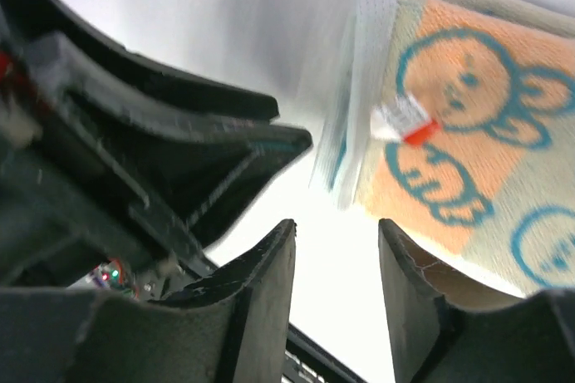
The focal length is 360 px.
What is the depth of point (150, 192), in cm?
12.8
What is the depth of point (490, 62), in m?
0.156
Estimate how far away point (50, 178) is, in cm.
10.5
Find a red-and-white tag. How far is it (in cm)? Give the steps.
Position in the image: (404, 123)
Edges: (382, 105), (420, 144)
Apparent size = sqrt((420 - 382)**2 + (144 - 105)**2) = 54 px
Actual size ~ 2.8 cm
Depth = focal length * actual size / apparent size = 360 * 2.8 / 54 = 18.7 cm
